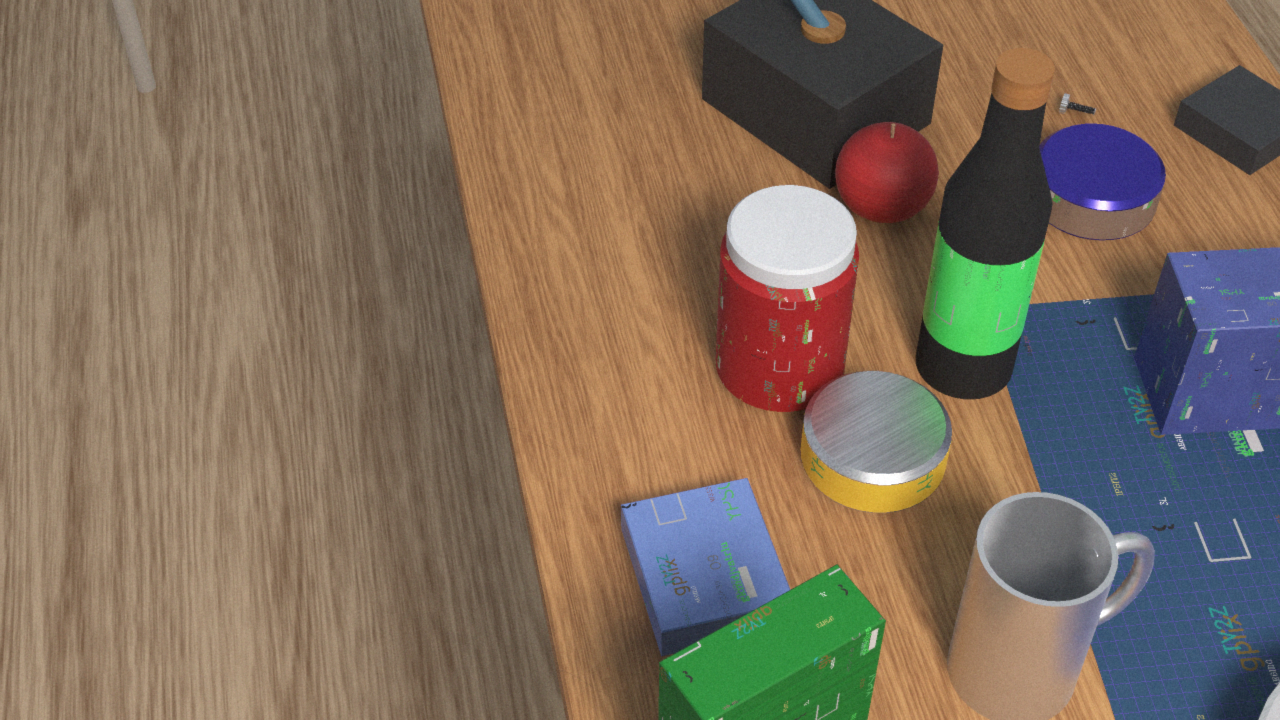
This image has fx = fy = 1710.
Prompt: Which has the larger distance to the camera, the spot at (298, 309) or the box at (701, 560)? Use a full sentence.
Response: From the camera's viewpoint, the farther of the spot at (298, 309) and the box at (701, 560) is the spot at (298, 309).

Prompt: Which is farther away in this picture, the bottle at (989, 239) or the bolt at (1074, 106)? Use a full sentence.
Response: Of the bottle at (989, 239) and the bolt at (1074, 106), the more distant from the viewpoint is the bolt.

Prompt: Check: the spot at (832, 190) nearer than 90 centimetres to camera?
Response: No.

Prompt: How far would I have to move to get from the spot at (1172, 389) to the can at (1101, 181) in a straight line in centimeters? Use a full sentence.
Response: In the real scene, the spot at (1172, 389) and the can at (1101, 181) are separated by 18.1 centimetres, point to point.

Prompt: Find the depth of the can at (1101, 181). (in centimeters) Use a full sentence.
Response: The estimated depth of the can at (1101, 181) from the camera is 111.5 centimetres.

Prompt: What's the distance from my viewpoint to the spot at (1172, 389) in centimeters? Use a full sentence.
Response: The z-distance from the camera to the spot at (1172, 389) is 99.3 centimetres.

